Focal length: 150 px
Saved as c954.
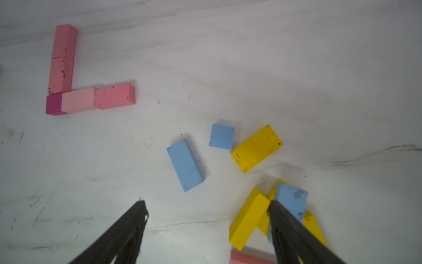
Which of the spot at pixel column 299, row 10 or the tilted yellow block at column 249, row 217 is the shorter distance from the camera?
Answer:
The tilted yellow block at column 249, row 217 is closer.
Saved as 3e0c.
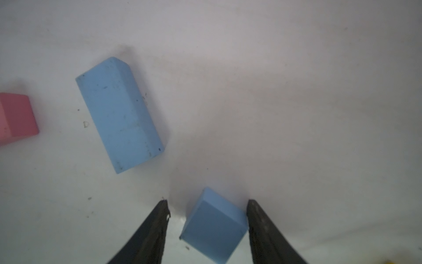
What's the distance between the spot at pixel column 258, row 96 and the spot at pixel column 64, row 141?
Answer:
About 5.4 inches apart.
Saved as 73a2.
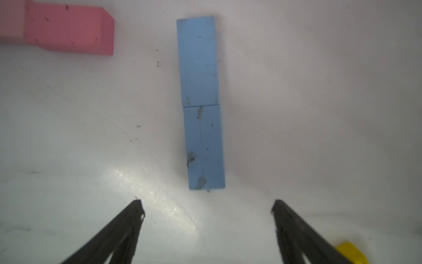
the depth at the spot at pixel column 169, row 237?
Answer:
That's 5.1 inches.
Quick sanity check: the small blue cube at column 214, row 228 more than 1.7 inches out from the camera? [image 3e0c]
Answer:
Yes.
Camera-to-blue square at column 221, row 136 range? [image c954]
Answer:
Roughly 7.8 inches.
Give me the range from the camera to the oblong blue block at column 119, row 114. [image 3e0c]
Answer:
Looks like 3.4 inches.
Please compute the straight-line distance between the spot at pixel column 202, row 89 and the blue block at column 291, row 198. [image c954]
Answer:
That's roughly 6.9 inches.
